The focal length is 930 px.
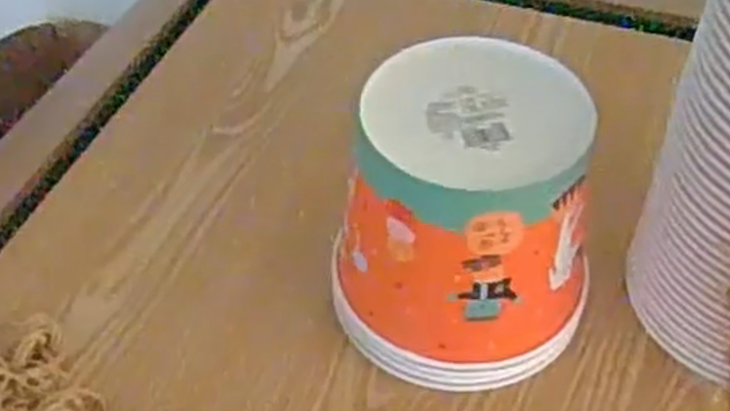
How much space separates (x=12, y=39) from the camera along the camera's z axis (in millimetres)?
1158

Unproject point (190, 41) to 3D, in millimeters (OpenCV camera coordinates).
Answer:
(-152, -143, 807)

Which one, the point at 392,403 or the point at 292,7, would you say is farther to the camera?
the point at 292,7

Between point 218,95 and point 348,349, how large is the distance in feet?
0.877

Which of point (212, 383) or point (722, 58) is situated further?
point (212, 383)

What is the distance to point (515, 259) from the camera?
50.0cm

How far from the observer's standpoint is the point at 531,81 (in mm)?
534

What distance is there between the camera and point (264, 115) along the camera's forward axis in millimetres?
734

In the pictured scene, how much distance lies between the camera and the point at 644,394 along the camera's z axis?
0.571m

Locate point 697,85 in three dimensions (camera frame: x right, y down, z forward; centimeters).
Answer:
(17.9, -6.5, 50.8)

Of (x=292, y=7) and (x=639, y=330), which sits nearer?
(x=639, y=330)

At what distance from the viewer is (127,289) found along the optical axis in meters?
0.628

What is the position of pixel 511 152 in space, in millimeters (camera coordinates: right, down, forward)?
(78, -28, 498)

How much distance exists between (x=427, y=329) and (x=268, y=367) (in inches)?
4.57

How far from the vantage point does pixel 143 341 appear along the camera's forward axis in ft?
1.963

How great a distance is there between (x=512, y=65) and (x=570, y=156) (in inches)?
3.07

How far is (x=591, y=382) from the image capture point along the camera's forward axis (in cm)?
57.7

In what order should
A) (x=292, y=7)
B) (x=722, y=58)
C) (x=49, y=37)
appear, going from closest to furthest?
(x=722, y=58)
(x=292, y=7)
(x=49, y=37)

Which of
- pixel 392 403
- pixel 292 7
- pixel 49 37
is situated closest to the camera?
pixel 392 403

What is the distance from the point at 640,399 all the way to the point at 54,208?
420 millimetres

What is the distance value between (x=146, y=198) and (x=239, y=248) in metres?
0.084

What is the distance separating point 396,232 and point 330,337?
0.126 meters

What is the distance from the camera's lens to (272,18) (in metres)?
0.825
